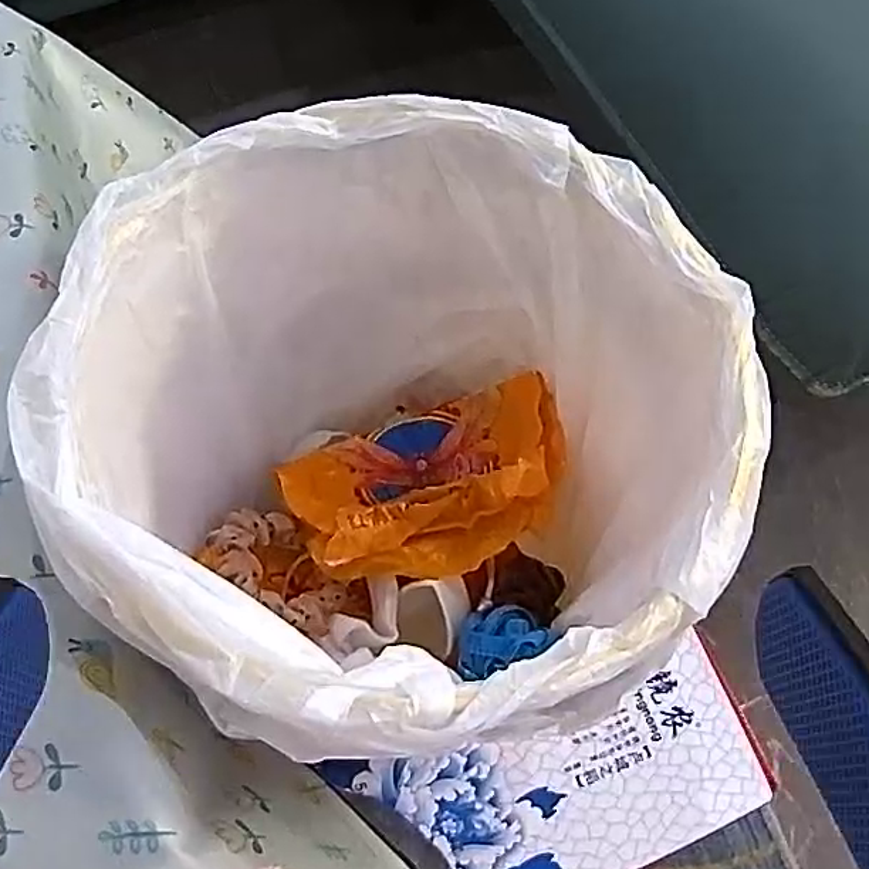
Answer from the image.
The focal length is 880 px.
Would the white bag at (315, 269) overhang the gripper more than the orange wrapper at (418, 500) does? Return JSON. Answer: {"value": "yes"}
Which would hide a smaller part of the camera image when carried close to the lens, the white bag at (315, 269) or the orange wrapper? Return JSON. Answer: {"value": "the orange wrapper"}
